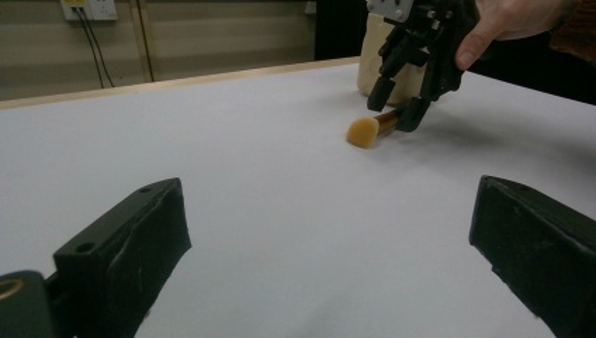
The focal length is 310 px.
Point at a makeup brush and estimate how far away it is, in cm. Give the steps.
Location: (368, 127)
Endpoints: (364, 117), (377, 135)
Span in the image = √((377 − 364)² + (135 − 117)²) = 22 px
Real span ≈ 2.3 cm
Depth = focal length × real span / span in the image = 310 × 2.3 / 22 = 32.4 cm
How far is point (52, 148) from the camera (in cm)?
27.4
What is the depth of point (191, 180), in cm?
25.2
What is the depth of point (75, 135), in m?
0.296
